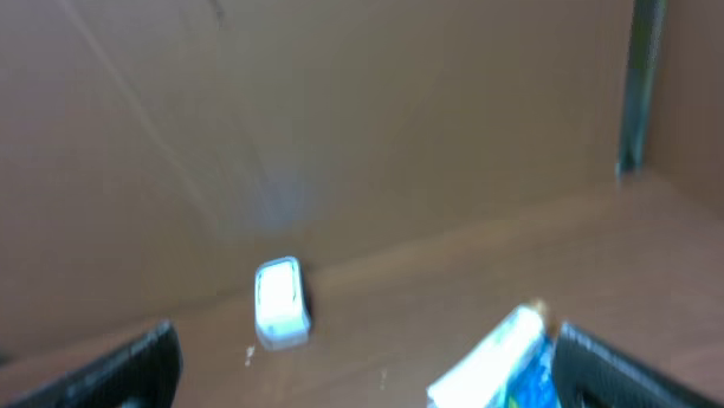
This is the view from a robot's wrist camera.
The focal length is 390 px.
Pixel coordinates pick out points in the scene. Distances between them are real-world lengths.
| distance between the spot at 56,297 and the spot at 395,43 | 886 millimetres. |
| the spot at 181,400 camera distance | 682 millimetres. |
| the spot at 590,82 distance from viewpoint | 659 millimetres. |
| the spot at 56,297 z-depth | 836 millimetres. |
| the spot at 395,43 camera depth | 597 millimetres. |
